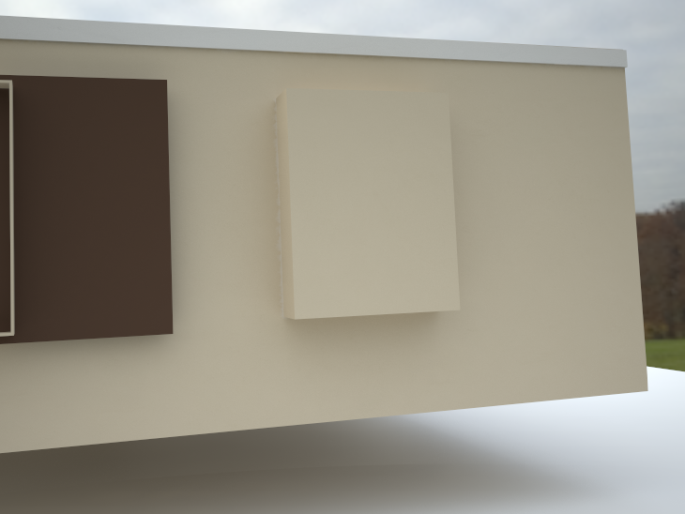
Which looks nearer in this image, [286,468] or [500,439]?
[286,468]

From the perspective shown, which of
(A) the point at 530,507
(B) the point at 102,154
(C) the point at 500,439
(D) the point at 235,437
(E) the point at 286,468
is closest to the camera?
(B) the point at 102,154

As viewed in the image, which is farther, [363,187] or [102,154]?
[363,187]

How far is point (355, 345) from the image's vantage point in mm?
5229

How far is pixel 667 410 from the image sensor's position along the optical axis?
9.20 m

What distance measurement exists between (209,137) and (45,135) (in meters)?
0.95

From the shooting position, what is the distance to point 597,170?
5.84 meters

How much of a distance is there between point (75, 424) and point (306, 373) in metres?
1.36

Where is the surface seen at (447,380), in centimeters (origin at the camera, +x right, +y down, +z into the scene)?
(67, 79, 542)

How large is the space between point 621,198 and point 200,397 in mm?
3214

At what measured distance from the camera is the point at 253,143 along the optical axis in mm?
5060

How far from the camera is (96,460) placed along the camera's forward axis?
7.71m

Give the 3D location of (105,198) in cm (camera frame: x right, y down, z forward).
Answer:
(-134, -33, 465)

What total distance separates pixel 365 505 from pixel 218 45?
130 inches

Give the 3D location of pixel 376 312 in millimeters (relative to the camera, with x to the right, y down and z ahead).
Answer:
(203, 329, 4985)

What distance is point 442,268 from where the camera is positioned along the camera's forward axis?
5131mm

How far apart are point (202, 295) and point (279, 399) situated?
0.78 metres

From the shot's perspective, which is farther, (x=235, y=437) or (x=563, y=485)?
(x=235, y=437)

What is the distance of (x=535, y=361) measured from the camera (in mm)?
5630

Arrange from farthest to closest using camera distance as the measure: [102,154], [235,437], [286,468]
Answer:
[235,437] > [286,468] > [102,154]

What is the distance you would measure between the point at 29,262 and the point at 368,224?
194cm

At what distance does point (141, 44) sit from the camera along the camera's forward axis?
15.9ft

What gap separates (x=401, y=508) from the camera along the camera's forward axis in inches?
229
